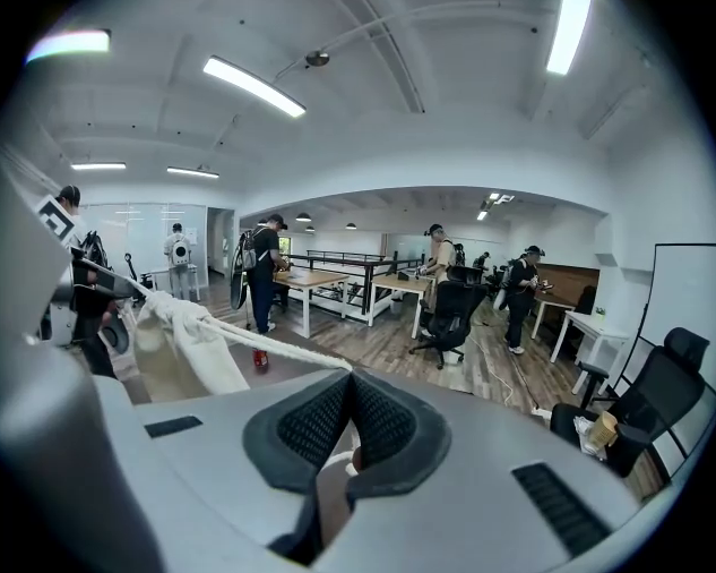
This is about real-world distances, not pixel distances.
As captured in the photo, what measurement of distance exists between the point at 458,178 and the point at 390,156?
1.032 meters

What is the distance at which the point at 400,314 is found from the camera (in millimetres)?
3279

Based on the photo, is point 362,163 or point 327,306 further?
point 327,306

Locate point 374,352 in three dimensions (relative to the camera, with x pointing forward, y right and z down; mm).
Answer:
(1977, 205, 797)

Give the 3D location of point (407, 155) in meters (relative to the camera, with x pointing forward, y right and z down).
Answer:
(2.025, 0.715, -1.852)

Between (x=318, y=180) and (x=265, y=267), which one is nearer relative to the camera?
(x=265, y=267)

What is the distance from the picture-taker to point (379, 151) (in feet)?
7.235

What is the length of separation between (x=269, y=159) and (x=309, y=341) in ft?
15.867

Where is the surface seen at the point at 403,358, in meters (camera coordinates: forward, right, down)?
(1.883, 0.530, 0.840)

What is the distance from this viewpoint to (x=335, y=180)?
266.7cm

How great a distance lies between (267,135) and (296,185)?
1.362 meters

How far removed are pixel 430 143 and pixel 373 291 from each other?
2.293 m

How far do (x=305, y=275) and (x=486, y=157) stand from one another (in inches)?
117.34

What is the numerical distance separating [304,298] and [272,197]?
10.313 ft

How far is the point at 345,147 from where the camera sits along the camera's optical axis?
2.458 m

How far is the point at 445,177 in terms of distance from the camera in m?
1.851

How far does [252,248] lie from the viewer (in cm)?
170.3

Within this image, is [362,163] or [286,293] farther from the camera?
[286,293]

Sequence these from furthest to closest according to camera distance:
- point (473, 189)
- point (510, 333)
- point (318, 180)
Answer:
point (318, 180) → point (510, 333) → point (473, 189)

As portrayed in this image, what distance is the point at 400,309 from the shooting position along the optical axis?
3.284 meters

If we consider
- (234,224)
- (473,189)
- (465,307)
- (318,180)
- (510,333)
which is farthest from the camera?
(234,224)

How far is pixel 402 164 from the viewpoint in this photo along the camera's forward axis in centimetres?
208.9

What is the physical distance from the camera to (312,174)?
9.472 ft
